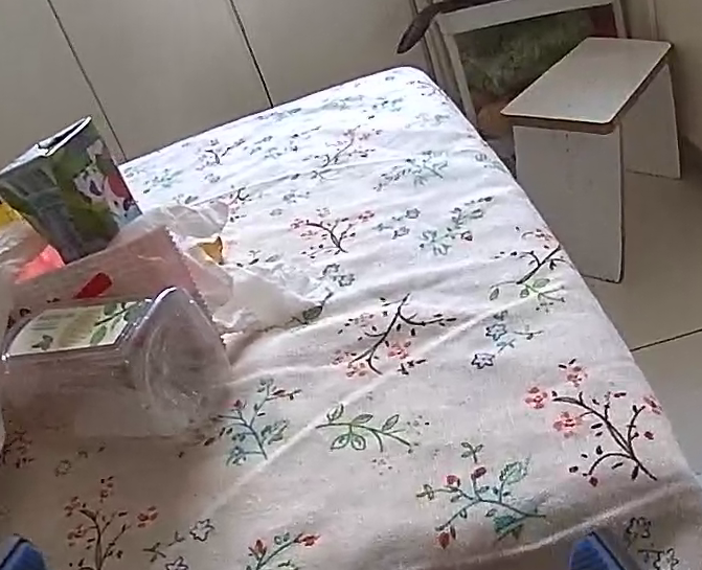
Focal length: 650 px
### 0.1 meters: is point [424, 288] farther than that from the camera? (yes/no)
yes

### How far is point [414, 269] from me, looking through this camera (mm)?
about 324 millimeters

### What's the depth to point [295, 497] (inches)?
about 8.8 inches

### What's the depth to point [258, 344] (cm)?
about 31.1 centimeters

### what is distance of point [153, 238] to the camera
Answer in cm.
about 28.0 centimeters

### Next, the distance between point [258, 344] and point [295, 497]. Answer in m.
about 0.102 meters

